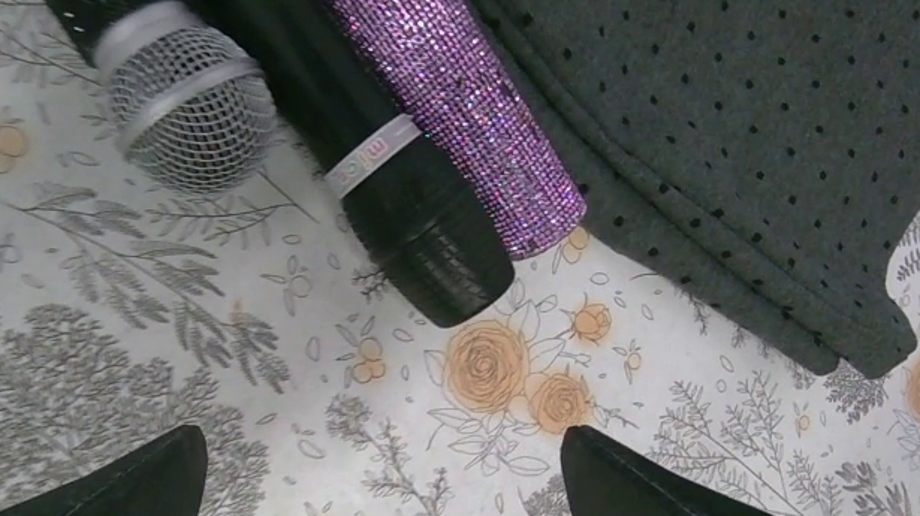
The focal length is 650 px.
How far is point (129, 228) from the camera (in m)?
0.22
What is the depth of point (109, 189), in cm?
22.0
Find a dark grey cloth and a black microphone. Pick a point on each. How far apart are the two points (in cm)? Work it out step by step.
Dark grey cloth: pixel (756, 111), depth ≈ 29.7 cm
Black microphone: pixel (193, 105), depth ≈ 18.0 cm
Gap across the image ≈ 22.9 cm
Depth gap = 29.7 - 18.0 = 11.7 cm
Total distance = √(gap across the image² + depth gap²) = √(22.9² + 11.7²) = 25.7 cm
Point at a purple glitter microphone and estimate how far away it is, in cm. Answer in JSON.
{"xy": [413, 29], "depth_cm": 21.5}
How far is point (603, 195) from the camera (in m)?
0.27
